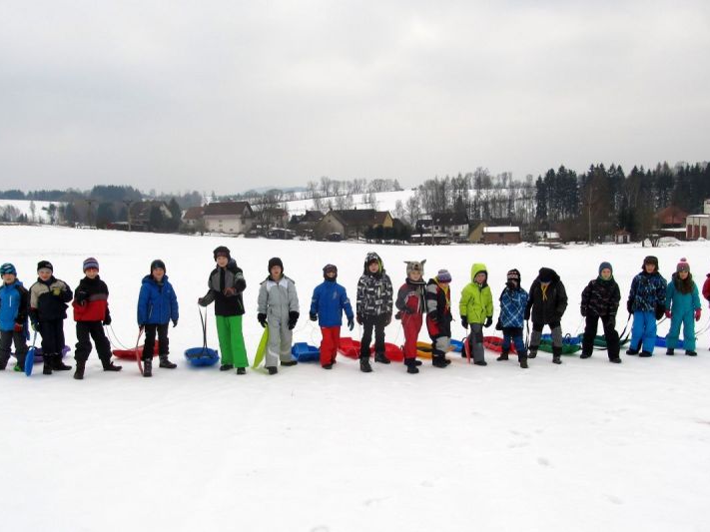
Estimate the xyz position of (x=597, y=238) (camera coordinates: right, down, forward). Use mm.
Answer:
(32784, -3770, 65499)

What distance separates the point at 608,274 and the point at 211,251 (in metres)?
28.3

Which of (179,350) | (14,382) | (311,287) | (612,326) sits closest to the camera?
(14,382)

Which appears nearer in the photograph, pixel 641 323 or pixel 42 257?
pixel 641 323

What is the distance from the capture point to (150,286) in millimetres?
8147

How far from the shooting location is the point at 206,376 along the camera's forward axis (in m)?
7.95

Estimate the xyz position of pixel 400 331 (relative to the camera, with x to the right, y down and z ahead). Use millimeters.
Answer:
(1351, 1936, 14324)

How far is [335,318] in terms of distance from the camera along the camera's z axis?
8.49 m

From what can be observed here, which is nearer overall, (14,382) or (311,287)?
(14,382)

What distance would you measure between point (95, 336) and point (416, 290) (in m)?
5.40

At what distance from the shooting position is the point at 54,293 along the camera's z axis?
784 cm

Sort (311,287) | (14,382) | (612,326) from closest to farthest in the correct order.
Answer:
1. (14,382)
2. (612,326)
3. (311,287)

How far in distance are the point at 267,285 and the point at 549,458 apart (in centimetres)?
516

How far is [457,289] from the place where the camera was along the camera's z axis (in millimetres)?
21759

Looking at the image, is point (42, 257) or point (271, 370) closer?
point (271, 370)

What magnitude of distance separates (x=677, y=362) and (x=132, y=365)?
9784 mm

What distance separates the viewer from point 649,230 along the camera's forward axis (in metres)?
61.2

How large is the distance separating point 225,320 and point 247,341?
4.39 metres

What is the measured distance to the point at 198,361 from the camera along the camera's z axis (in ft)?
28.1

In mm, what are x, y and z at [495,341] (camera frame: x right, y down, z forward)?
(2984, 1609, 10306)

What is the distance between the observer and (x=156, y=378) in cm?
781

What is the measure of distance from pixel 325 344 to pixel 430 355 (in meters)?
2.11

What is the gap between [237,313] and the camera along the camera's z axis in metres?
8.16
